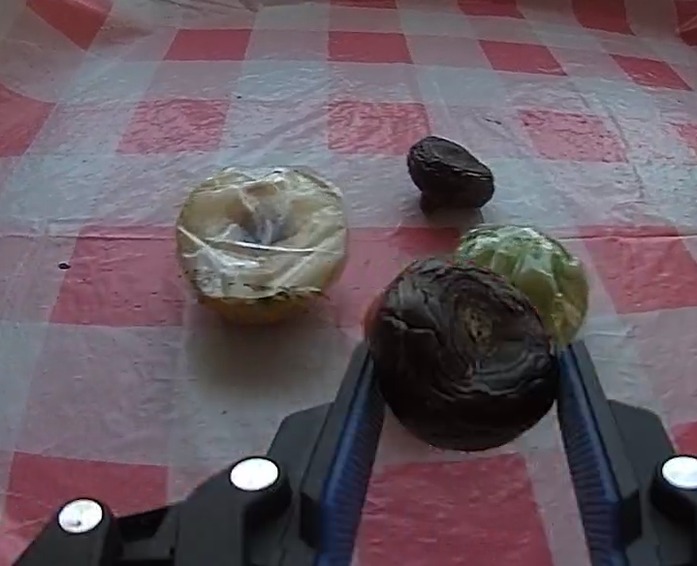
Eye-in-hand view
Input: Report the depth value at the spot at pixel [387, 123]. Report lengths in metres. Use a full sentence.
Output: The image puts the spot at pixel [387, 123] at a depth of 0.324 m.
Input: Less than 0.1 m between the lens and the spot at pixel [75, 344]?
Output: No.
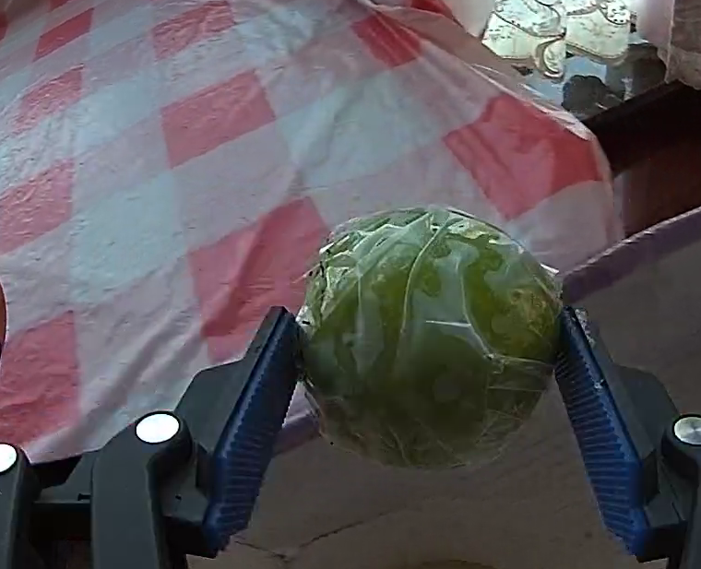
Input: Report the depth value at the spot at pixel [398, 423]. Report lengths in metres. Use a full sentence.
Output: The image puts the spot at pixel [398, 423] at a depth of 0.104 m.
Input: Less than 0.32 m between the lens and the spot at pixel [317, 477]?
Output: Yes.
